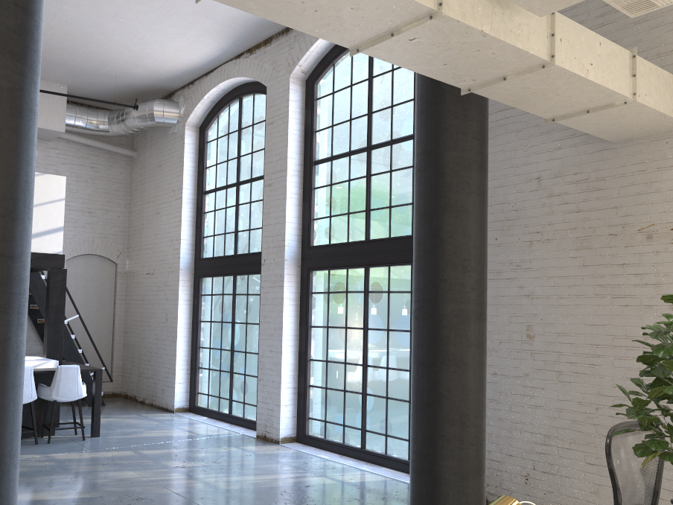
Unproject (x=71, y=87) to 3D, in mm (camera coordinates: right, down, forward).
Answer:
(-4549, -2823, 11425)

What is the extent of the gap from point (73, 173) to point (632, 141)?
10.0 meters

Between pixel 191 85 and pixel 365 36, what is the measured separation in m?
8.26

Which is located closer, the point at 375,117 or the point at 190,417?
the point at 375,117

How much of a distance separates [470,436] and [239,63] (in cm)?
707

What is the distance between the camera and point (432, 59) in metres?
3.54

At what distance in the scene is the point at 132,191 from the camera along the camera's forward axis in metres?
12.6

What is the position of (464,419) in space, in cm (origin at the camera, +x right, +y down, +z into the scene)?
(86, 112, 440)

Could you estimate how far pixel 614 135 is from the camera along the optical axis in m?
4.88

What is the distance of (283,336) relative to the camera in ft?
27.5

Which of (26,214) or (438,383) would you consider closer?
(26,214)

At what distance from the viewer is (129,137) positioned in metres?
12.8

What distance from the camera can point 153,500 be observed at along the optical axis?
18.6 feet

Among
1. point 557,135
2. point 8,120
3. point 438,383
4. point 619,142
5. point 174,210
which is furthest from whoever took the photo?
point 174,210

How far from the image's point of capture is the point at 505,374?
5694 millimetres

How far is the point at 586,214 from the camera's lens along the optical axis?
5.22 meters

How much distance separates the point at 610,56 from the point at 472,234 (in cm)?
138

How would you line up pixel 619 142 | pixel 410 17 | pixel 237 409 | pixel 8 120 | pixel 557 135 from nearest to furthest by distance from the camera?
1. pixel 8 120
2. pixel 410 17
3. pixel 619 142
4. pixel 557 135
5. pixel 237 409

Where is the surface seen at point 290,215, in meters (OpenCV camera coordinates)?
(-0.59, -0.47, 8.56)

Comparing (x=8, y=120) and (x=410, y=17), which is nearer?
(x=8, y=120)

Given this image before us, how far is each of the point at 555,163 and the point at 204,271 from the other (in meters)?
6.63

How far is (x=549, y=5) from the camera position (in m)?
3.11

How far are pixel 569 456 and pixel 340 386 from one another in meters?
3.28
